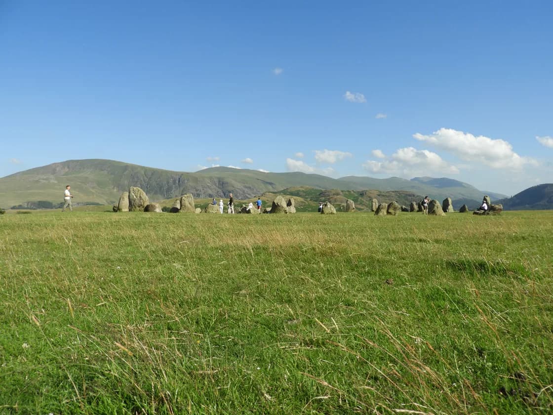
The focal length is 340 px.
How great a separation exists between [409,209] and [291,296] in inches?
1892

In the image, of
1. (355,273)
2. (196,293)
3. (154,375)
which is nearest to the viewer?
(154,375)

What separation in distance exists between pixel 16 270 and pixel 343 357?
9.51 metres

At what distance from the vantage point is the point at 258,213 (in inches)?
1665

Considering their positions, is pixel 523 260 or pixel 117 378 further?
pixel 523 260

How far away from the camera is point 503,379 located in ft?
12.5

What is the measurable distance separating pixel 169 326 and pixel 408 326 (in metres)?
3.88

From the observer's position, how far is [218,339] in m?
5.18

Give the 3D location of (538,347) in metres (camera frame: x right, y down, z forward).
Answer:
(3.33, 1.77, 4.28)

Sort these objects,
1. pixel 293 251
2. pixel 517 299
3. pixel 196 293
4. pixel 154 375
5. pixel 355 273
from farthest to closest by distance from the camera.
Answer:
pixel 293 251
pixel 355 273
pixel 196 293
pixel 517 299
pixel 154 375

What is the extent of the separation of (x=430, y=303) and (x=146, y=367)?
5018 millimetres

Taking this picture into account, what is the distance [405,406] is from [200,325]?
3.49m

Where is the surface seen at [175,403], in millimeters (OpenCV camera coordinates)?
(-1042, 2016, 3471)

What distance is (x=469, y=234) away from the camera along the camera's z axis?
1541cm

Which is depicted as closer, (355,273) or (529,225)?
(355,273)

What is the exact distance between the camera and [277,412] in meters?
3.41

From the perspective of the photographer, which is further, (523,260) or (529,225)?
(529,225)

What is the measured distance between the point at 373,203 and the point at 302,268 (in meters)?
45.7

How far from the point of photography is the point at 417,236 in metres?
15.0

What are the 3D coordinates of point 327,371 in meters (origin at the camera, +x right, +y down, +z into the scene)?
(0.62, 1.99, 4.11)

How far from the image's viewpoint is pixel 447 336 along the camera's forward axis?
492 cm

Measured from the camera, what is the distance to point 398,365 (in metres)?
4.03

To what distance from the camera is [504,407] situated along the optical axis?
3.34m
